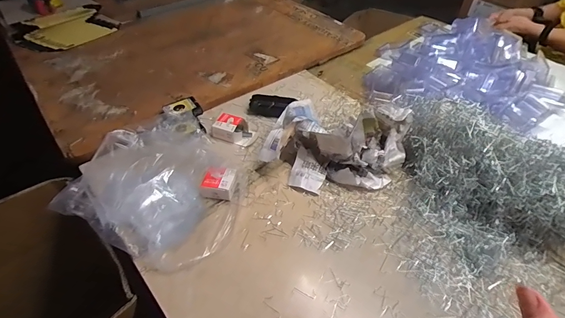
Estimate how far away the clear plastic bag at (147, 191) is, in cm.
59.3
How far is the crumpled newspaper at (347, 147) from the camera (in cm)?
63.6
